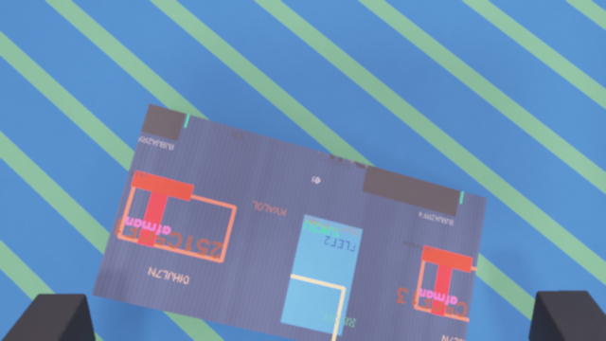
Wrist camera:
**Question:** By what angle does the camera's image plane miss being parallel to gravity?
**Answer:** 77 deg.

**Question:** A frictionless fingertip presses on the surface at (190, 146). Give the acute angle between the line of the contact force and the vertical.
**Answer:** 13 deg.

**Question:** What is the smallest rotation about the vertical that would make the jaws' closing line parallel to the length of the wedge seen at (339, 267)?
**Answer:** 13 deg.

